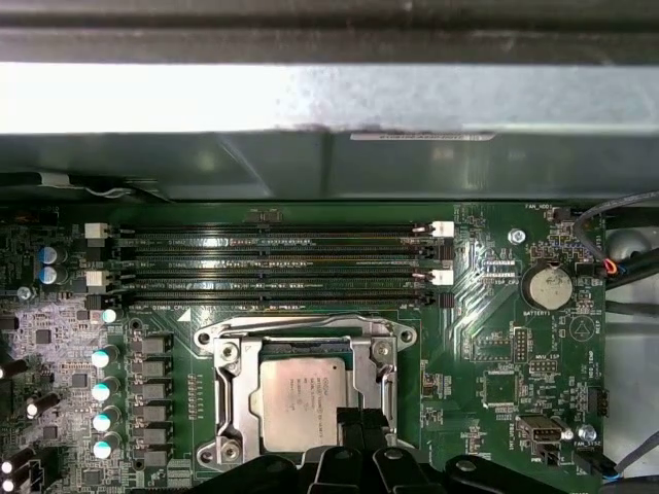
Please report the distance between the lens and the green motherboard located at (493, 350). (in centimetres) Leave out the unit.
19.1

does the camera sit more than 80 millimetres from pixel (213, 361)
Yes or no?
yes

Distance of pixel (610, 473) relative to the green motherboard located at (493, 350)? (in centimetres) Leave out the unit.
6.8

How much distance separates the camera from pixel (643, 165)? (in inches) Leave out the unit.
4.5

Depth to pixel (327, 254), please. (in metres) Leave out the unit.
0.187

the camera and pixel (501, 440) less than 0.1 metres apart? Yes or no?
no

